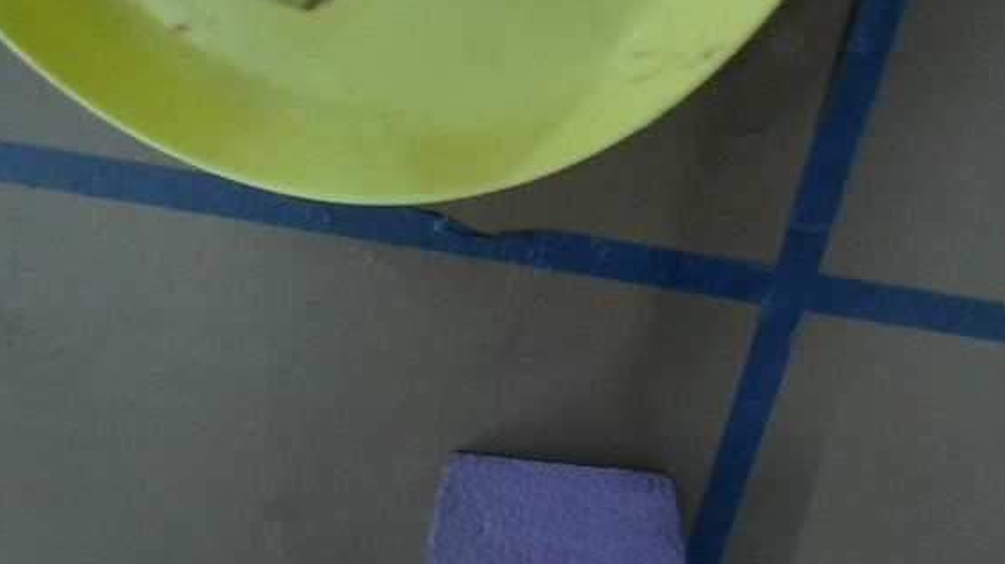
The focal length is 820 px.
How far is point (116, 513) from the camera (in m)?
0.24
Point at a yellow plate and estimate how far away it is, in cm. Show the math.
Position in the image: (527, 34)
Endpoints: (24, 56), (728, 56)
Apparent size = 728 − 24 = 704 px
Real size ≈ 13.4 cm
Depth = focal length × real size / apparent size = 820 × 13.4 / 704 = 15.6 cm
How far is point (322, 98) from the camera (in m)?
0.18
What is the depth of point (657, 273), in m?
0.20
